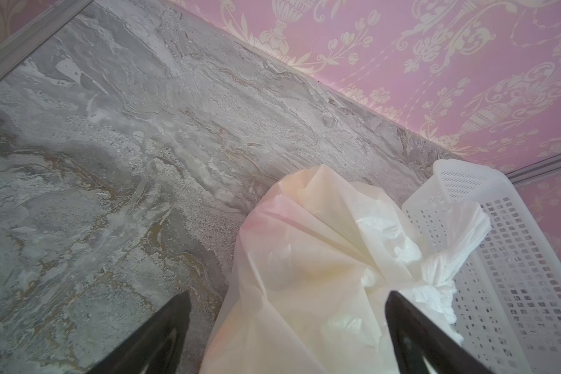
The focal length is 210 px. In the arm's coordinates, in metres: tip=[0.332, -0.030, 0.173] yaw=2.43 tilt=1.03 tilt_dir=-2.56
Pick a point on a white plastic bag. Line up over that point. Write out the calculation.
White plastic bag: pixel (330, 246)
Spot straight below the gripper: (221, 307)
Offset right in the image ≈ 0.072 m
Offset up in the image ≈ 0.044 m
Image right, in the arm's axes = (cos(yaw), sin(yaw)) = (cos(2.43), sin(2.43)) = (-0.757, 0.653)
Image up, in the arm's axes = (-sin(yaw), cos(yaw)) = (-0.653, -0.757)
Move = offset right * image right + offset up * image up = 0.072 * (-0.757, 0.653) + 0.044 * (-0.653, -0.757) = (-0.083, 0.014) m
Goal = tip + move = (0.332, -0.030) + (-0.083, 0.014) = (0.249, -0.016) m
Length of the move = sqrt((-0.083)^2 + 0.014^2) = 0.084 m
Already lined up (within 0.02 m)? 0.084 >= 0.02, so no
